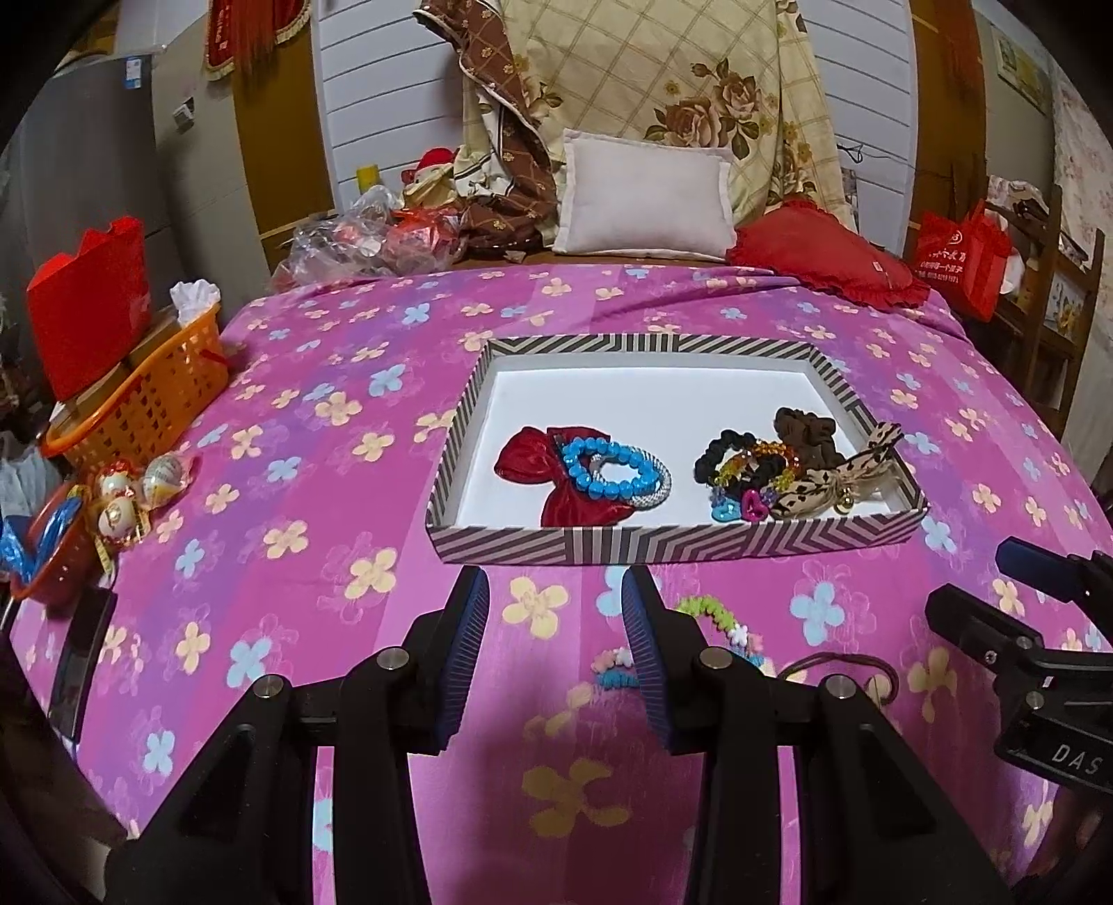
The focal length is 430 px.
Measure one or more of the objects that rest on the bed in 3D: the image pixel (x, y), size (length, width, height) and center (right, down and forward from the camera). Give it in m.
striped shallow box: [618, 544], [0.381, 0.227, 0.031], [0.125, -0.019, 0.300] m
colorful beaded bracelet: [584, 459], [0.067, 0.052, 0.029], [0.039, 0.013, 0.273] m

